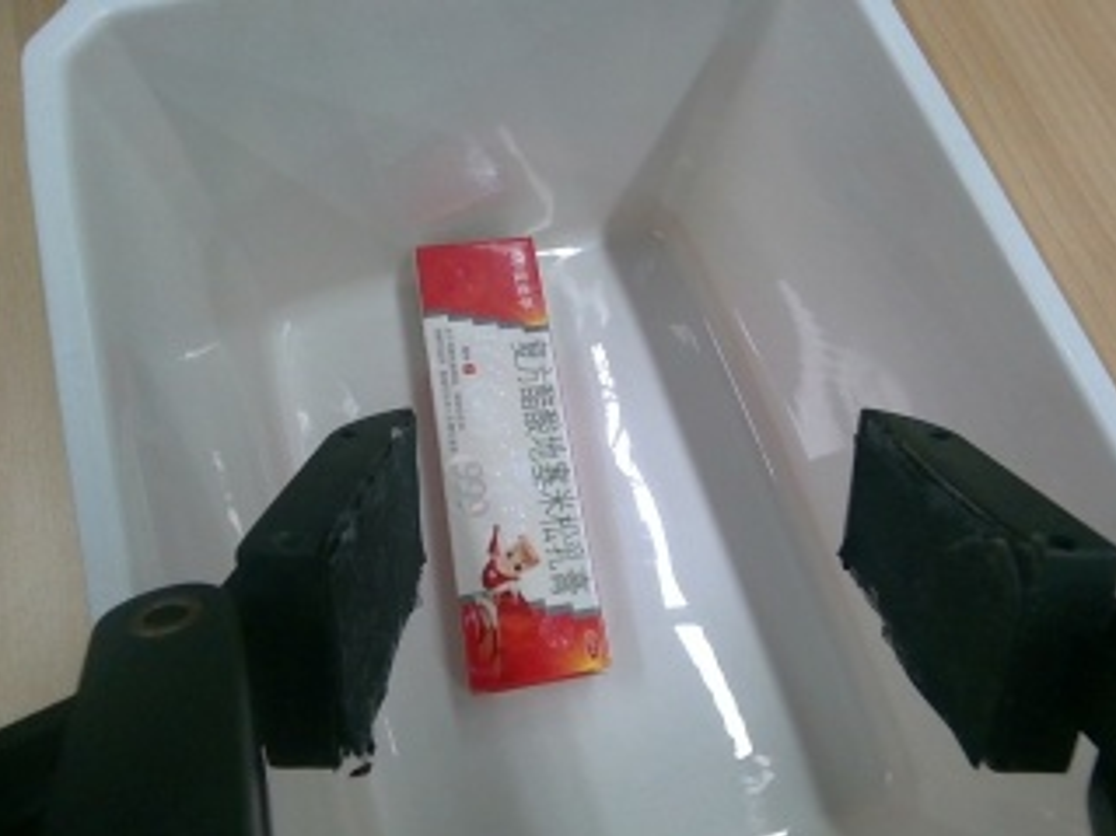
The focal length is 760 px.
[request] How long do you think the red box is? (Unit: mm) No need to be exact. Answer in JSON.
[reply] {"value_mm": 140}
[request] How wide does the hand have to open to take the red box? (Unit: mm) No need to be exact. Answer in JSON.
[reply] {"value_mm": 39}
